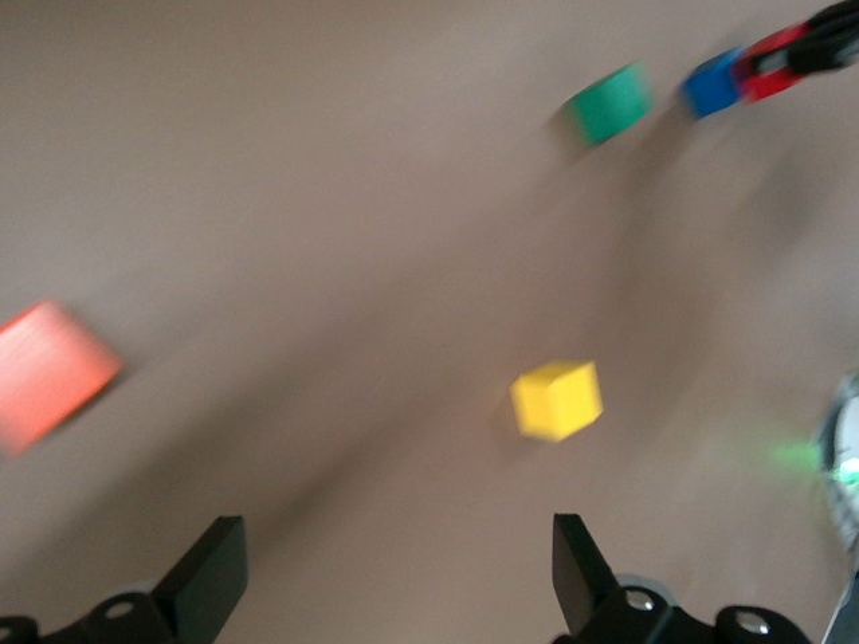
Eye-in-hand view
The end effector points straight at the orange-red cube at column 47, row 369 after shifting eighteen centimetres to the left and three centimetres up.
